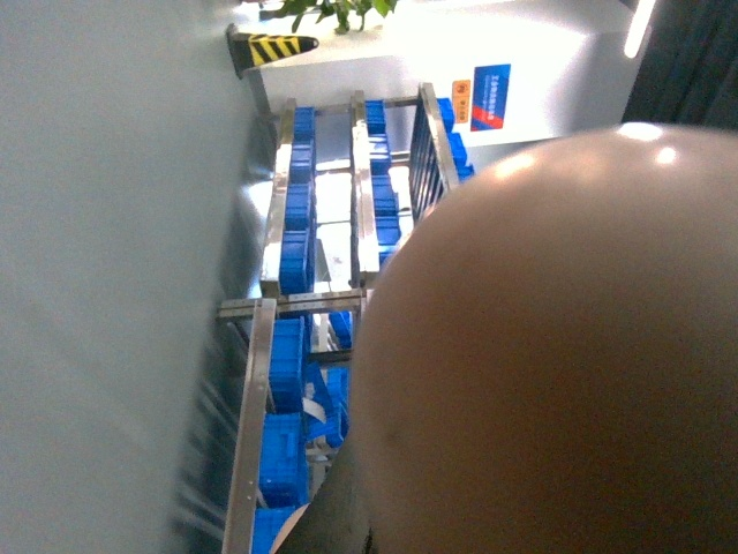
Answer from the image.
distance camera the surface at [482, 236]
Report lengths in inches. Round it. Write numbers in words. Three inches.
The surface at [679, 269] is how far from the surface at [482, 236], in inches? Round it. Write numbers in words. One inch.
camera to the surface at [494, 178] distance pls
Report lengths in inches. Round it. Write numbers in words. Three inches.
